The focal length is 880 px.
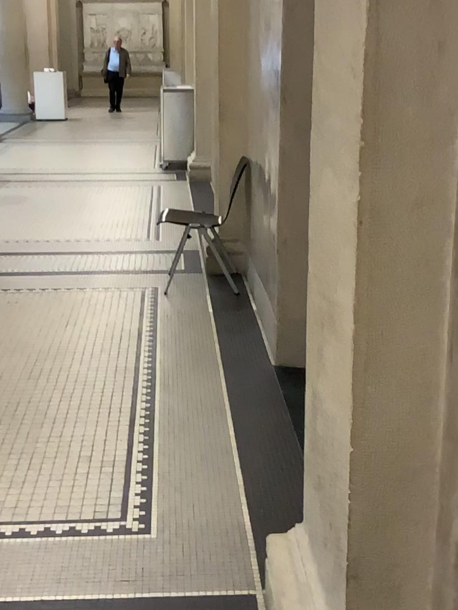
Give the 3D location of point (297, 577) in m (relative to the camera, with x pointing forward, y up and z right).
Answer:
(2.21, -0.67, 0.17)

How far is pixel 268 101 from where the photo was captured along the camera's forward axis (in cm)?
424

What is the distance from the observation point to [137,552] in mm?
2705

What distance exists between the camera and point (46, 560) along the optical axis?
2.66m

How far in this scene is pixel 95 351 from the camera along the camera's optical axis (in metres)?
4.37

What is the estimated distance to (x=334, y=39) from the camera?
1770mm

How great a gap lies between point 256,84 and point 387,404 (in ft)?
10.0

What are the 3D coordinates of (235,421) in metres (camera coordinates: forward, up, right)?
(3.63, -0.47, 0.03)

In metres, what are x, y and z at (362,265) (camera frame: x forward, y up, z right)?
(1.61, 0.07, 0.25)

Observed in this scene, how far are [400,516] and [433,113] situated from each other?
793 mm

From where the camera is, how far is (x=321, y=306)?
193 cm

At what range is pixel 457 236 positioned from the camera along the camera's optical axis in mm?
1586

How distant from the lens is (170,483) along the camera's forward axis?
3132 mm

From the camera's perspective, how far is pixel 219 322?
4768 mm
